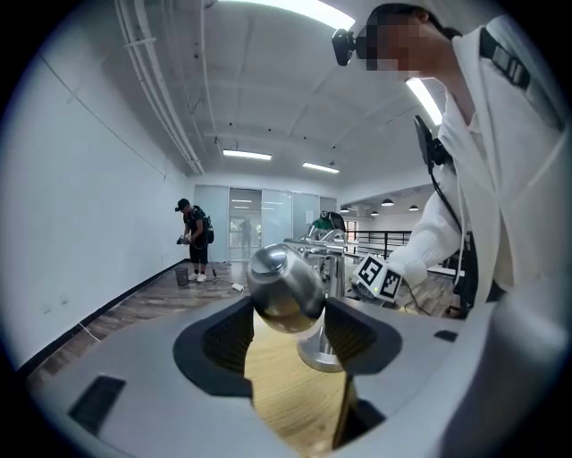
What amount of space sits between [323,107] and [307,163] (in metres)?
1.509

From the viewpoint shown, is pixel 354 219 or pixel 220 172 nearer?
pixel 220 172

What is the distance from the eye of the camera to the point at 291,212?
4.809m

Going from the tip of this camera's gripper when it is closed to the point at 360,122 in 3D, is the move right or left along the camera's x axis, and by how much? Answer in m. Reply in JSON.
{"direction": "right", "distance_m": 1.929}

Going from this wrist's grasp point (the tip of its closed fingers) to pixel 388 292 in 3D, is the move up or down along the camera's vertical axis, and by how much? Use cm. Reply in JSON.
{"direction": "down", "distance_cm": 6.7}

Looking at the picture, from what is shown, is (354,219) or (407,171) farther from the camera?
(354,219)

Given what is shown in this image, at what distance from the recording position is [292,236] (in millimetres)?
4789

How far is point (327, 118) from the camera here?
281.9cm

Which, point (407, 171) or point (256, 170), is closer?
point (407, 171)

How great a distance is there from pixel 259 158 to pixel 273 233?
2.717 metres

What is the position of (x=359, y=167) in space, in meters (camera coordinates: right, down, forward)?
(2.752, -2.399, 4.534)

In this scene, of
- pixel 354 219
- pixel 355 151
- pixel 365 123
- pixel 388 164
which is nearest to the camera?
pixel 365 123

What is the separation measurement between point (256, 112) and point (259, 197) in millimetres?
2546

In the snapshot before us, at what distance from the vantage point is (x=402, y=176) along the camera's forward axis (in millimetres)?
3028

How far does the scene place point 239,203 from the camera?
13.913 feet

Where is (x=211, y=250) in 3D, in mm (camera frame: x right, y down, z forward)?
(-2375, 640, 3858)

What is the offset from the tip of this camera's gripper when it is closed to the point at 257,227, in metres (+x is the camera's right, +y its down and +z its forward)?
(-1.000, -0.145, 4.319)

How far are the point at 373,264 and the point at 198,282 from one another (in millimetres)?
2814

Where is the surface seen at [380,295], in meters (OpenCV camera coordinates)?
(0.172, 0.121, 0.207)

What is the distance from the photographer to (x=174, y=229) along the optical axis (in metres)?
2.828

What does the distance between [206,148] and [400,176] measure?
19.437 feet

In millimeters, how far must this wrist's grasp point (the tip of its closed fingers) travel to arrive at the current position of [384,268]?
204

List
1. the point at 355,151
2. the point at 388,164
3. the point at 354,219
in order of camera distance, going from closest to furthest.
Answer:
the point at 388,164, the point at 355,151, the point at 354,219

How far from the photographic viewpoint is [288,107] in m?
2.537

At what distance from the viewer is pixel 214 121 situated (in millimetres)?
2727

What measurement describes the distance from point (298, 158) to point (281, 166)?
675mm

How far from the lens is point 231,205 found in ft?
13.603
